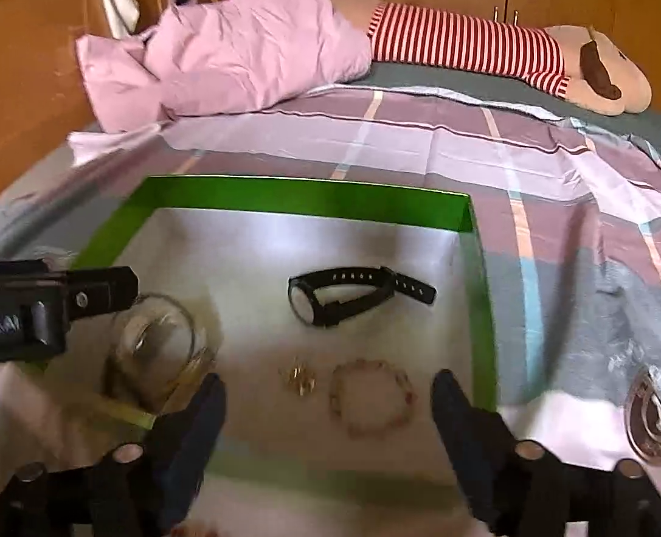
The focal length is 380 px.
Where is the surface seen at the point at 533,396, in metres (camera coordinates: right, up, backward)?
(0.134, -0.083, -0.210)

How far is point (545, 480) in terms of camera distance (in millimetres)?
60

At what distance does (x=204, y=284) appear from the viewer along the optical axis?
0.301 metres

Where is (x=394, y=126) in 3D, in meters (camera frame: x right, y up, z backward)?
(0.097, 0.216, -0.534)

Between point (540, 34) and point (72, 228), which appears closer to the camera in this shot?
point (72, 228)

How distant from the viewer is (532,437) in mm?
186

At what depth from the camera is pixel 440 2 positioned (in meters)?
0.899

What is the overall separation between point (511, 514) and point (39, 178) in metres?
0.683

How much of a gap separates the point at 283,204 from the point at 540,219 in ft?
0.890

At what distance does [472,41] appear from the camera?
2.556 feet

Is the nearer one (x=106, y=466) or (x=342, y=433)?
(x=106, y=466)

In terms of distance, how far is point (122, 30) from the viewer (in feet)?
1.861

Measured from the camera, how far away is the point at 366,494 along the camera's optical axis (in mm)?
157

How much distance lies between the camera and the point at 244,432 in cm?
21.0

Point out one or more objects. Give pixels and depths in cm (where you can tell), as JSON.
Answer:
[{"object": "striped plush toy", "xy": [487, 44], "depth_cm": 77.1}, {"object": "crumpled pink duvet", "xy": [238, 57], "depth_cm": 55.2}, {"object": "round badge", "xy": [649, 422]}, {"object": "watch", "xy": [337, 294]}, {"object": "pale bead bracelet", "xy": [372, 398]}]

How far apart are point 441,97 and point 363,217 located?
18.49 inches

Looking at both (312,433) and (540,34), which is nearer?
(312,433)

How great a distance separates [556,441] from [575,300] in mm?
117
